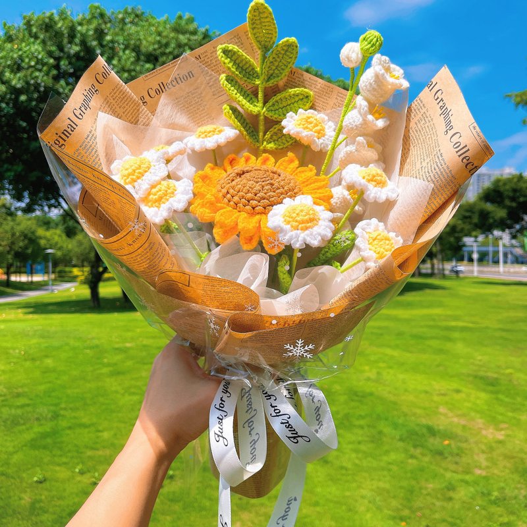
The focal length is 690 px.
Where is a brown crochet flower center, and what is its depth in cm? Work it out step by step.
Position in the image: (257, 188)
Endpoints: (218, 190), (300, 186)
Size in the image = sqrt((300 - 218)**2 + (190 - 186)**2) = 82 px
Real size ~ 6.6 cm
Distance from the camera = focal length * real size / size in the image = 690 * 6.6 / 82 = 55.5 cm
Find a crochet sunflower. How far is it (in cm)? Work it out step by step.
Position in the image: (253, 195)
Endpoints: (190, 210), (329, 178)
Size in the image = sqrt((329 - 190)**2 + (210 - 178)**2) = 143 px
Real size ~ 11.6 cm
Distance from the camera = focal length * real size / size in the image = 690 * 11.6 / 143 = 56.0 cm
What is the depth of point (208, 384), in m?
0.588
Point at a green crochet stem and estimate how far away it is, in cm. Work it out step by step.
Position in the image: (345, 112)
Endpoints: (323, 175), (363, 56)
Size in the image = sqrt((363 - 323)**2 + (175 - 56)**2) = 126 px
Real size ~ 10.8 cm
Distance from the camera = focal length * real size / size in the image = 690 * 10.8 / 126 = 59.1 cm
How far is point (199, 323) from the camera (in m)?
0.552
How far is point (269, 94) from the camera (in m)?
0.644
